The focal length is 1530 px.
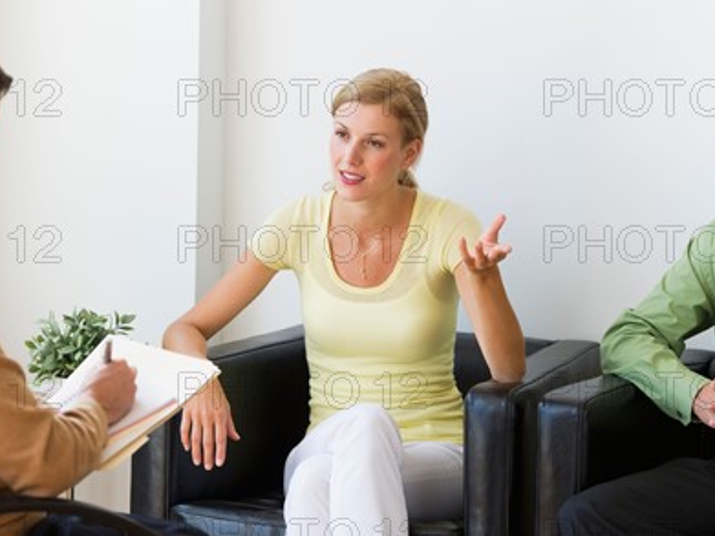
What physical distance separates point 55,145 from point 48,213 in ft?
0.61

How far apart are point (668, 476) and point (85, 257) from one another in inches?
71.6

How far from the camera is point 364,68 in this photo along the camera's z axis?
13.3ft

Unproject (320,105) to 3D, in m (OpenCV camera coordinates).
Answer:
(-0.10, -0.44, 4.12)

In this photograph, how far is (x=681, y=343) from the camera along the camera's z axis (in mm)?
3373

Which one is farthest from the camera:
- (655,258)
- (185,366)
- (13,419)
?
(655,258)

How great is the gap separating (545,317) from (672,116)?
1.97 feet

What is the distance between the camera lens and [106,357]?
2.36 metres

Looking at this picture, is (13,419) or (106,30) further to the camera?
(106,30)

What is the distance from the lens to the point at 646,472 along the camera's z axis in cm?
309

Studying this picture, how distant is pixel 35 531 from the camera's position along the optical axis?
225 cm

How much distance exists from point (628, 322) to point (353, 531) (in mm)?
820

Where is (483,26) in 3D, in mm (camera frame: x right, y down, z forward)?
(324, -621, 3935)

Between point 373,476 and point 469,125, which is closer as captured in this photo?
point 373,476

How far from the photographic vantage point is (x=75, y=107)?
4.15m

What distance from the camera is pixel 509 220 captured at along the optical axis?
3956 millimetres

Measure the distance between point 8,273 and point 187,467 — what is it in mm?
1231

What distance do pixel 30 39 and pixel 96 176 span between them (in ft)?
1.38

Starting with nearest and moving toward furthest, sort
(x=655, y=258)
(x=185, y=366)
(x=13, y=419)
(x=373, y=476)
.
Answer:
(x=13, y=419) → (x=185, y=366) → (x=373, y=476) → (x=655, y=258)

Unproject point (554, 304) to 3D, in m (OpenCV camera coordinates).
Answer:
(0.51, 0.09, 3.92)

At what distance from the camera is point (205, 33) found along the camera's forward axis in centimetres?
406

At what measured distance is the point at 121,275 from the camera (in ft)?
13.6

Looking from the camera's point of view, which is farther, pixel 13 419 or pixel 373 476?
pixel 373 476
